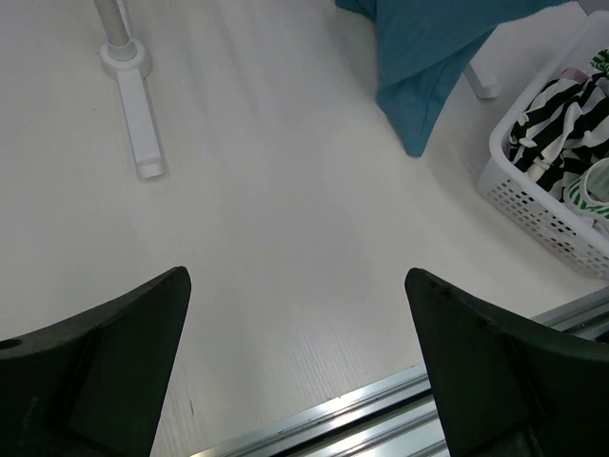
> From the wrist camera view, how far is the white basket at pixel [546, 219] from the fingertips (cm)?
40.9 cm
